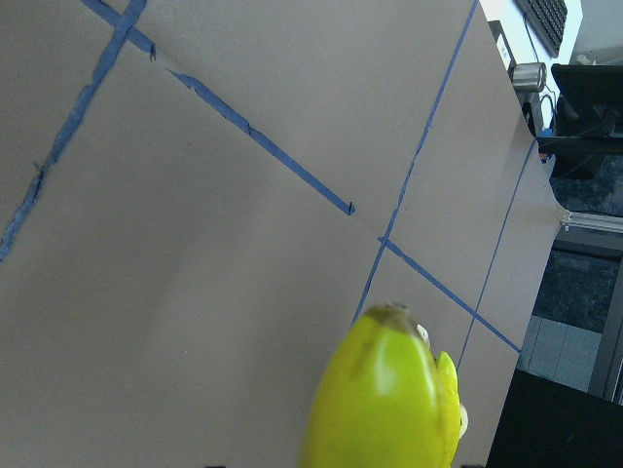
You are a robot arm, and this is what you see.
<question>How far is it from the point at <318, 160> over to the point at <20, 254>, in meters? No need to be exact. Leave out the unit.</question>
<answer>0.28</answer>
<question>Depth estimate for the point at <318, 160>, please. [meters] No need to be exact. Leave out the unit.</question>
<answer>0.47</answer>
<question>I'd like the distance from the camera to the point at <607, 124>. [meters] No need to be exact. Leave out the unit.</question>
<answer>1.04</answer>
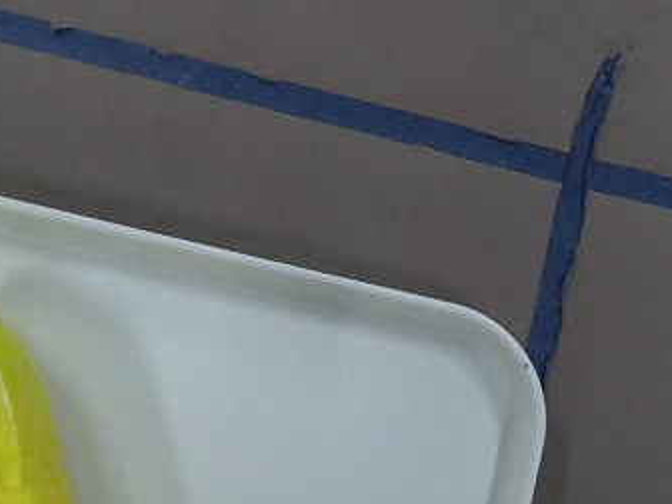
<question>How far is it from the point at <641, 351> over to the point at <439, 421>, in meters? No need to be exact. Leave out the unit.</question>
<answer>0.07</answer>
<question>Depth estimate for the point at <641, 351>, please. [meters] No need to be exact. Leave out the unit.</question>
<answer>0.28</answer>
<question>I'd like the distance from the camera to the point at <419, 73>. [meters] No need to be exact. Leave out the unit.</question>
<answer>0.29</answer>
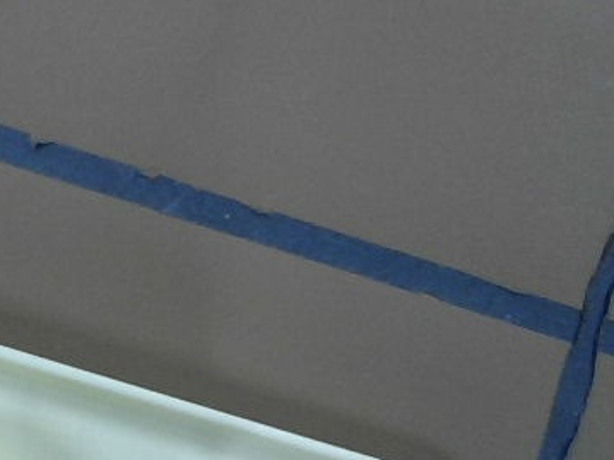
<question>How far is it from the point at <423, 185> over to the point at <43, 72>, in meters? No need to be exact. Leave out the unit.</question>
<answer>0.11</answer>
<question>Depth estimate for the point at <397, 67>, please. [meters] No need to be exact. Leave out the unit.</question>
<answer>0.24</answer>
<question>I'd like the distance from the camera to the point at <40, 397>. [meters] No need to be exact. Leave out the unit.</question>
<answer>0.21</answer>
